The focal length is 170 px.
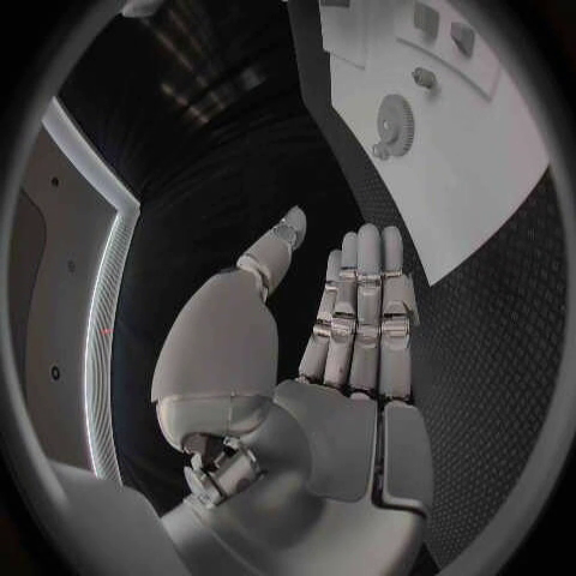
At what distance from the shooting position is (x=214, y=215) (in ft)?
3.304

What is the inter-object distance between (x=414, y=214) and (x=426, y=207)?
0.024 metres

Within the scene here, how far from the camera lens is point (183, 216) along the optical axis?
1.072 meters

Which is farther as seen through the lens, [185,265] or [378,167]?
[185,265]

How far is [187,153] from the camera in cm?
117.8

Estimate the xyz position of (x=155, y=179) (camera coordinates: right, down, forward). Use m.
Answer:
(-1.405, -0.901, 1.191)

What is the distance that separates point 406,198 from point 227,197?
1140 millimetres

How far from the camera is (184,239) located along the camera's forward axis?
98.9 cm

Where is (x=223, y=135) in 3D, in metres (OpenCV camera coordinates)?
(-0.625, -1.148, 1.190)

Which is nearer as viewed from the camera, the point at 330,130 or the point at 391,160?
the point at 391,160

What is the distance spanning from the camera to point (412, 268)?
0.644ft

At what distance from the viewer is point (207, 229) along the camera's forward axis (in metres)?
0.978

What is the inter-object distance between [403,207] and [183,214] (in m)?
1.411

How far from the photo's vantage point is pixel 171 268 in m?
0.934

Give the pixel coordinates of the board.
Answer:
(480, 180)

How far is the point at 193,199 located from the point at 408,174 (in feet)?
4.643

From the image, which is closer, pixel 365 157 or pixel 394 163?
pixel 394 163

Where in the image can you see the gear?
(393, 120)

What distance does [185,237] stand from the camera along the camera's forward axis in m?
0.996
